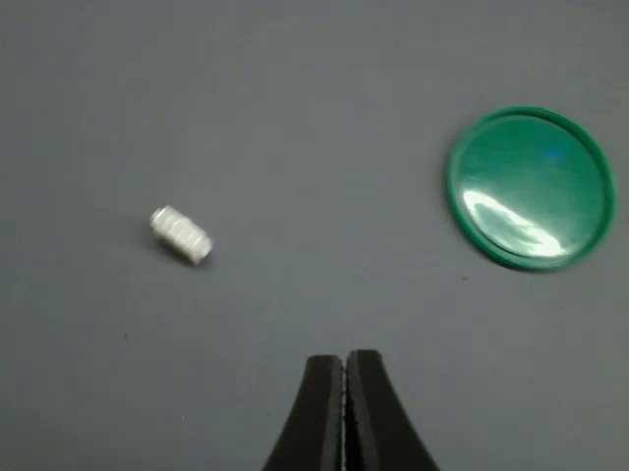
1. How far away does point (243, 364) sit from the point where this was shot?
28.1 cm
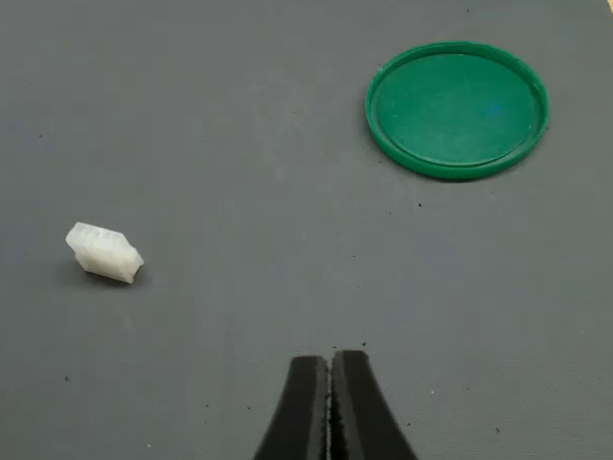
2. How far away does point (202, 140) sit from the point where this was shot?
32.3 cm
